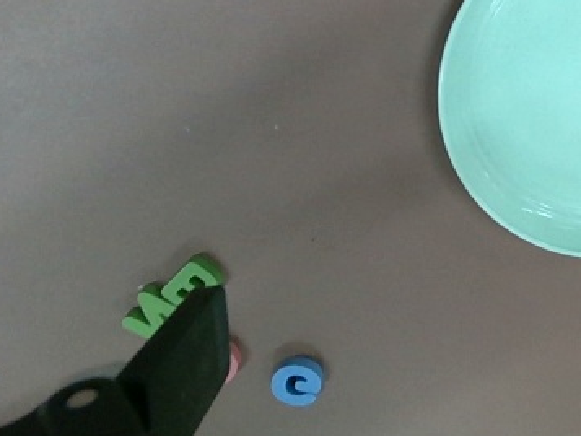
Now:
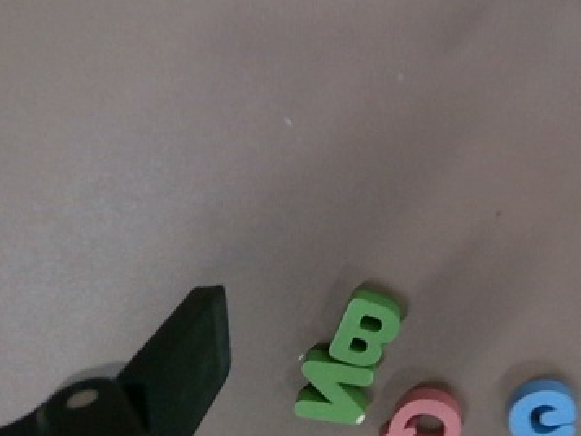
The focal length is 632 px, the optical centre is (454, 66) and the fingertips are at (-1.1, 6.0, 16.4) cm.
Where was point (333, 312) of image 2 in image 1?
[174, 265]
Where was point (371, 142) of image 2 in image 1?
[241, 163]
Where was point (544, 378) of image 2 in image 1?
[307, 357]
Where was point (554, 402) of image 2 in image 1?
[307, 376]
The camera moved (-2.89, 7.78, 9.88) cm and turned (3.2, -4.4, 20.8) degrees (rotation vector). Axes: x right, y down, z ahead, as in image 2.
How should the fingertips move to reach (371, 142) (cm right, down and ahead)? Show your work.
Match in image 1: (241, 163)
Lens distortion: small
With the camera's turn undone = (241, 163) rotated by (-3.2, 4.4, -20.8) degrees = (344, 257)
Shift in y = 257 − 142 = 115 px
Pixels from centre = 257 − 66 = 191 px
Depth = (focal length × move down − pixels from centre × move ahead) ÷ shift = (632 × 7.78 − 191 × 9.88) ÷ 115 = (4916.96 − 1887.08) ÷ 115 = 3029.88 ÷ 115 = 26.3 cm
Right of the camera = (x − centre x) × depth ÷ focal length = (371 − 454) × 26.3 ÷ 632 = -3.5 cm
Down from the camera = (y − centre y) × depth ÷ focal length = (142 − 66) × 26.3 ÷ 632 = 3.2 cm
Offset = (right, down, depth) − fingertips = (-3.5, 3.2, 26.3) − (-1.1, 6.0, 16.4) = (-2.4, -2.8, 9.9) cm
Would the fingertips close on that exact spot? no
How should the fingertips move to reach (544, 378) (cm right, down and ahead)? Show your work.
Match in image 1: (307, 357)
Lens distortion: small
With the camera's turn undone = (307, 357) rotated by (-3.2, 4.4, -20.8) degrees = (474, 423)
Shift in x = 474 − 544 = -70 px
Pixels from centre = 474 − 454 = 20 px
Depth = (focal length × move right − pixels from centre × move ahead) ÷ shift = (632 × (-2.89) − 20 × 9.88) ÷ (-70) = (-1826.48 − 197.6) ÷ (-70) = -2024.08 ÷ (-70) = 28.9 cm
Right of the camera ≈ 4.2 cm
Down from the camera ≈ 14.4 cm
Offset = (right, down, depth) − fingertips = (4.2, 14.4, 28.9) − (-1.1, 6.0, 16.4) = (5.3, 8.4, 12.5) cm
Would the fingertips close on that exact spot? no
